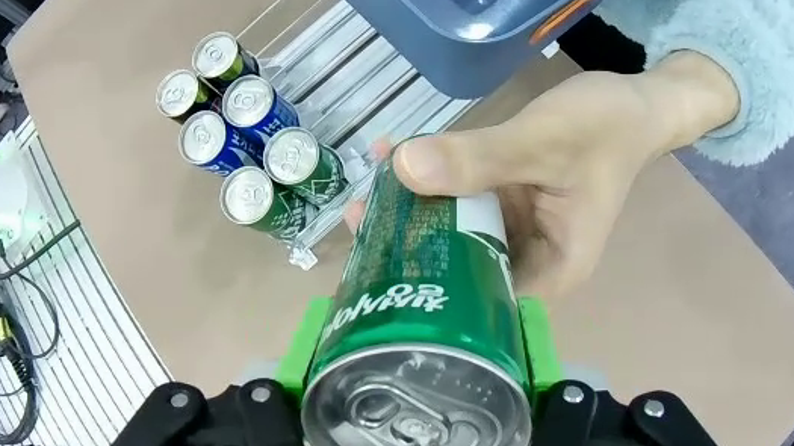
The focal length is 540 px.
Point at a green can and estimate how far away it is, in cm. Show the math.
Pixel: (298, 162)
Endpoints: (289, 187), (321, 145)
Size in the image = sqrt((321 - 289)**2 + (187 - 145)**2) = 53 px
Physical size ~ 4.6 cm
Depth = focal length * physical size / size in the image = 540 * 4.6 / 53 = 46.9 cm
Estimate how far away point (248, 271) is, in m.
0.593
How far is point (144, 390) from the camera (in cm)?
71.2
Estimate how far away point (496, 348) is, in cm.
10.2
